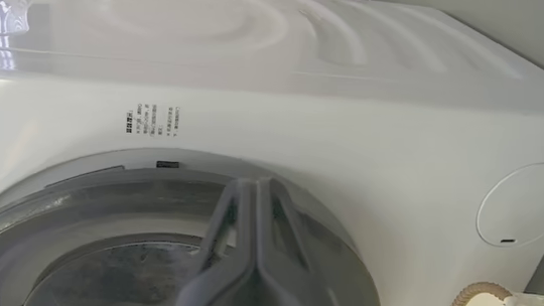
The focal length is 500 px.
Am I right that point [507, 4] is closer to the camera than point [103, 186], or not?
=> No
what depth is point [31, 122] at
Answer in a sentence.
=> The camera is separated from point [31, 122] by 36.4 centimetres.
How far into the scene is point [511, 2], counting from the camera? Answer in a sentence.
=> The range from the camera to point [511, 2] is 67.6 centimetres.
